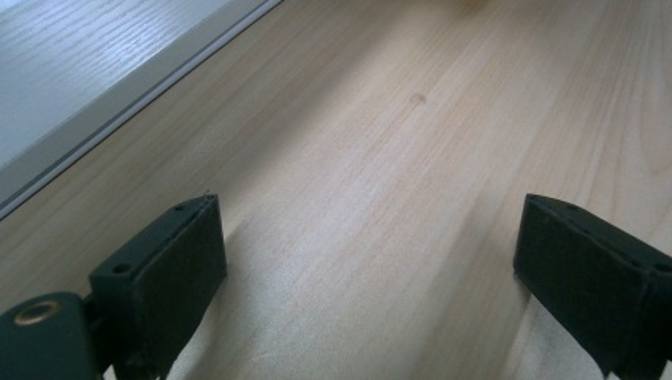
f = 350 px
Quick sanity check: pixel (179, 208) more than 2 inches out from the camera? Answer yes or no.
Yes
Compute the depth of pixel (154, 165) in camera coordinates. Answer in a sentence.
The camera is separated from pixel (154, 165) by 4.7 inches.
Tell me how far it is between pixel (179, 208) and pixel (374, 358). Answer in a sentence.
The direct distance between pixel (179, 208) and pixel (374, 358) works out to 2.5 inches.
What's the camera depth reading for pixel (550, 244)? Answer in a sentence.
The camera sees pixel (550, 244) at a depth of 3.1 inches.
pixel (374, 358) or pixel (194, 76) nearer to camera
Answer in a sentence.
Between pixel (374, 358) and pixel (194, 76), the one more in the foreground is pixel (374, 358).
Pixel (194, 76) and pixel (154, 165): distance? Answer in a sentence.
Going straight from pixel (194, 76) to pixel (154, 165) covers 1.7 inches.
I'm checking: pixel (530, 342) further than 1.6 inches from the camera? Answer yes or no.
Yes
What distance is there between pixel (221, 117) and pixel (550, 244)? Answer in a sentence.
The distance of pixel (221, 117) from pixel (550, 244) is about 4.4 inches.
